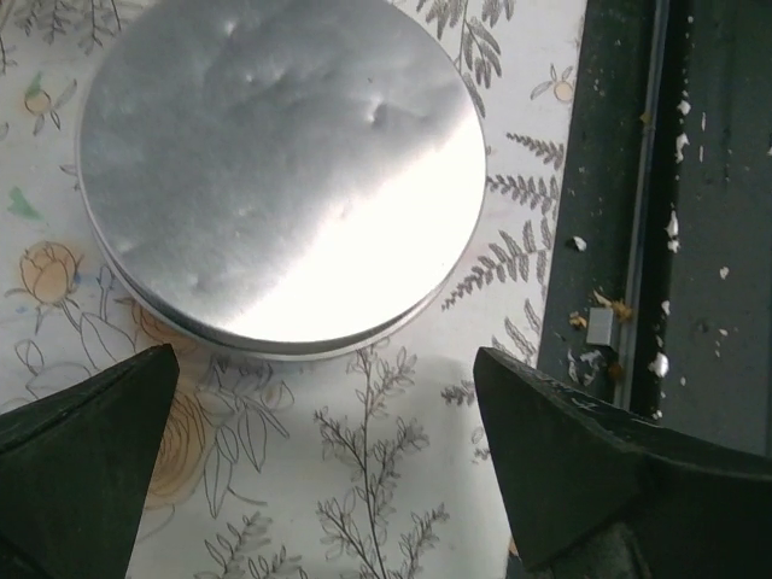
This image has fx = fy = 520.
Q: Is the robot's tool lined up with the round metal lid located at (280, 151), allowing 0.03 meters of error? (yes/no)
A: no
Q: Checking: how far is the round metal lid located at (280, 151) from my camera right now in m? Reply in plain English.
A: I'd estimate 0.10 meters.
